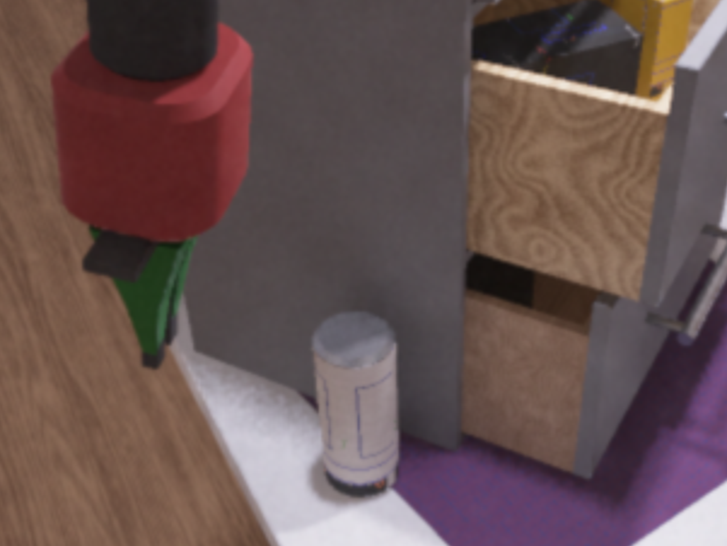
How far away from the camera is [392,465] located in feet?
2.606

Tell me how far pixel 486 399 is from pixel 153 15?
50.2cm

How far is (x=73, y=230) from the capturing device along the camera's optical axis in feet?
8.057

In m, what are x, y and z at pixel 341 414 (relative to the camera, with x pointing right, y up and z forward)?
(-0.014, -0.092, 0.748)

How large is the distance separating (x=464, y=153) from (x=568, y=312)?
295 mm

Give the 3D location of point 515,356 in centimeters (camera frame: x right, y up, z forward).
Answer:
(10.1, -5.5, 76.6)

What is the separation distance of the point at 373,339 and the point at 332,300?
0.268ft

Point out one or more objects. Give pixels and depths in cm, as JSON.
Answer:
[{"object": "can", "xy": [358, 402], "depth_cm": 73.9}, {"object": "box", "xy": [648, 15], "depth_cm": 81.6}]

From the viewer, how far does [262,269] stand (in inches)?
32.46

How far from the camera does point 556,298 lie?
945 mm

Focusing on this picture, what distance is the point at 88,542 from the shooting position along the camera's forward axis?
71.22 inches

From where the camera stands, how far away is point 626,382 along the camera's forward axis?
81.4cm

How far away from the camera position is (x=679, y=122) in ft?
1.980

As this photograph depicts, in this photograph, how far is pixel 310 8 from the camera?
2.188 feet
